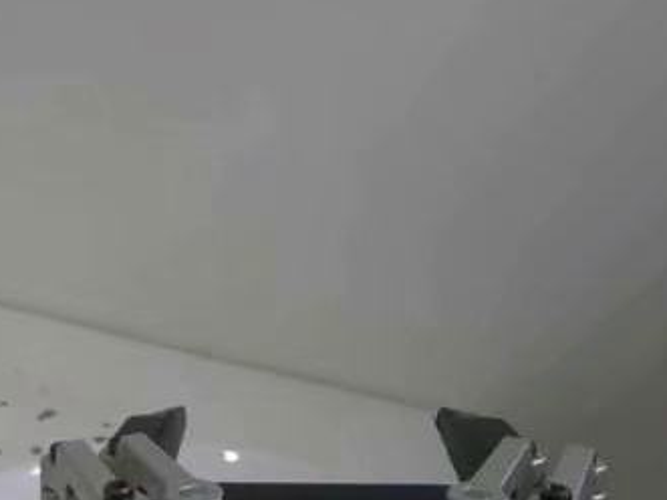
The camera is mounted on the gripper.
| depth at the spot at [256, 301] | 57 centimeters |
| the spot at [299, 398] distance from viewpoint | 55 centimeters |
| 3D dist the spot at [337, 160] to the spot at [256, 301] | 14 centimeters |
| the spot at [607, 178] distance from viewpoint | 55 centimeters |
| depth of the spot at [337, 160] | 54 centimeters |
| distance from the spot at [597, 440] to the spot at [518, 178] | 25 centimeters |
